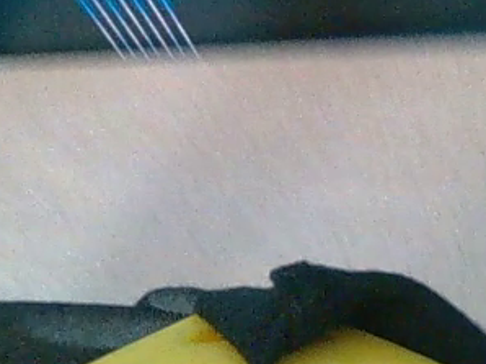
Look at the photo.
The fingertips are 0.402 m off the tabletop.
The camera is 0.490 m above the tabletop.
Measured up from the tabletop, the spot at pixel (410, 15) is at 0.023 m.
